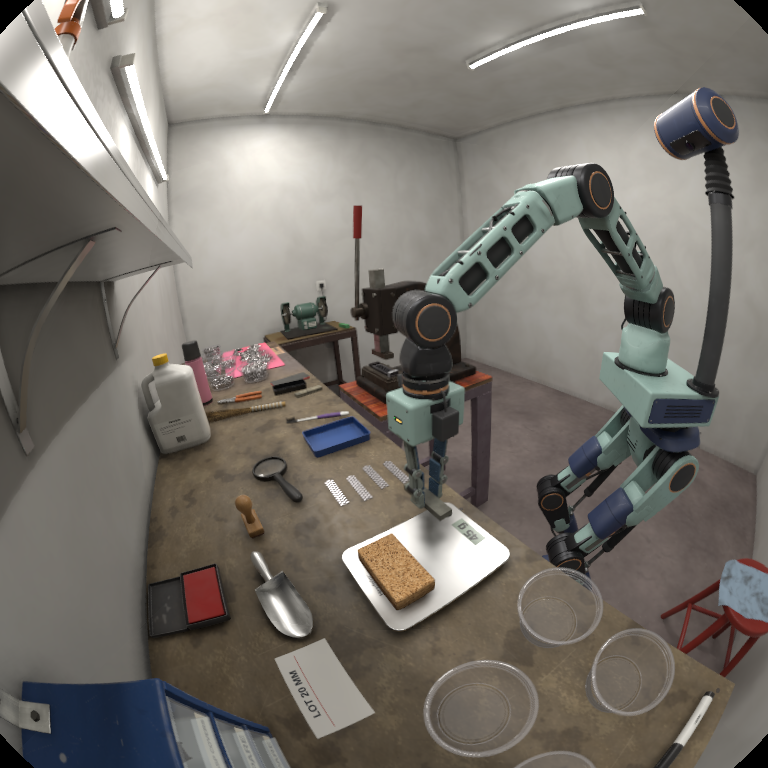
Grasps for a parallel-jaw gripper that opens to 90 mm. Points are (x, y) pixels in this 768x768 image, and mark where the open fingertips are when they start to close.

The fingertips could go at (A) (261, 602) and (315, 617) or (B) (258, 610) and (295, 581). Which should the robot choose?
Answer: B

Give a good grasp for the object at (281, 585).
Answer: [[255, 607], [299, 584]]

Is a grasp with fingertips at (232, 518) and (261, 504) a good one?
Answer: Yes

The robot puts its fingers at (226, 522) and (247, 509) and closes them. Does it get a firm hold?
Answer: No

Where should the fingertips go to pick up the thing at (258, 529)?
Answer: [[234, 515], [258, 505]]

